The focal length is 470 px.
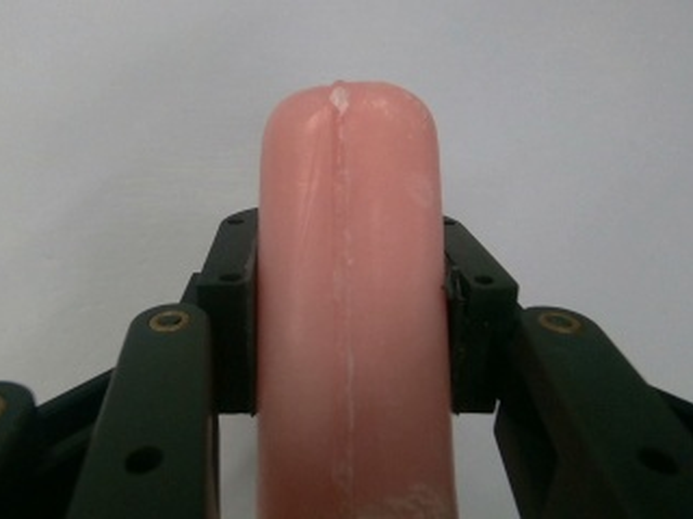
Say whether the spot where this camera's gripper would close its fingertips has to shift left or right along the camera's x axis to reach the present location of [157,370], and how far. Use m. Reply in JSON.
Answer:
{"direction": "left", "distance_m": 0.022}

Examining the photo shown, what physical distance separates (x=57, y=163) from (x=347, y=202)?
0.123 m

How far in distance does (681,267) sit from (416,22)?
12.9 centimetres

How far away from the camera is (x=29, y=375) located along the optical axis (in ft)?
0.439

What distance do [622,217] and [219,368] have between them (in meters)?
0.152

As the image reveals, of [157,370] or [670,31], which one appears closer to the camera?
[157,370]

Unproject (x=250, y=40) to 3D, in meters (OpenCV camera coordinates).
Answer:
(-0.036, -0.082, 0.173)

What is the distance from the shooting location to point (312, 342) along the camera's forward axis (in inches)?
3.10

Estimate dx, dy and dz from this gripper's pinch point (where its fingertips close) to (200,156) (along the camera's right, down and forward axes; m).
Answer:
(-0.046, -0.031, 0.051)

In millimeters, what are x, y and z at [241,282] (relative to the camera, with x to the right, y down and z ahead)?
(-18, 4, 79)

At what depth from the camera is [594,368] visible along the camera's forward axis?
0.221ft

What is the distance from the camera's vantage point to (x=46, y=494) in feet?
0.191

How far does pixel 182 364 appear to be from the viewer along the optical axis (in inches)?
2.55

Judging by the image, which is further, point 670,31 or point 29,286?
point 670,31

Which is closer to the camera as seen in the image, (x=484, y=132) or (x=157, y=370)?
(x=157, y=370)

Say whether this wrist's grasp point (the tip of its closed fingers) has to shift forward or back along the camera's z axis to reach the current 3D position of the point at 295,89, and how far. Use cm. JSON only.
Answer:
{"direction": "forward", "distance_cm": 6.2}

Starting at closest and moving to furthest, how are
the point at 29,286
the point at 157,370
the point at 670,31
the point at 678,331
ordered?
the point at 157,370 < the point at 29,286 < the point at 678,331 < the point at 670,31

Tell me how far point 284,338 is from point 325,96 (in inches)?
1.76

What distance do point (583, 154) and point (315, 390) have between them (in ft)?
0.481

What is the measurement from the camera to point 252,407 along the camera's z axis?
8.6 centimetres

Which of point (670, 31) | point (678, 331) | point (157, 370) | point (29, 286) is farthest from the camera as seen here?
point (670, 31)

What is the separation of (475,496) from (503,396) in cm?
7.5

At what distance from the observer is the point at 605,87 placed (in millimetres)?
185

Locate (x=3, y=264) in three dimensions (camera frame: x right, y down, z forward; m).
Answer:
(-0.110, 0.002, 0.141)

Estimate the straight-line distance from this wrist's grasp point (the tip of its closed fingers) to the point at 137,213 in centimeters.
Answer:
7.9

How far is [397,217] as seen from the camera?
0.083 meters

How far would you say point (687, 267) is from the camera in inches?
6.68
